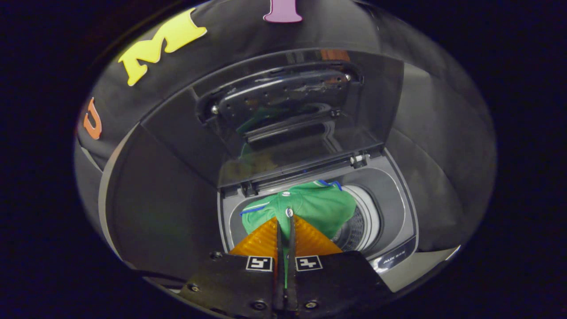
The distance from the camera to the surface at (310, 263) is 55 millimetres.
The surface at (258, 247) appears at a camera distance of 77 millimetres.
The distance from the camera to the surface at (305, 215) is 121 millimetres.
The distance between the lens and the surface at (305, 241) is 85 millimetres.
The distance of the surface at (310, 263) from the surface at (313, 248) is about 22 millimetres.
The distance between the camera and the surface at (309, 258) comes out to 59 millimetres.
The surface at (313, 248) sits 76 millimetres from the camera.
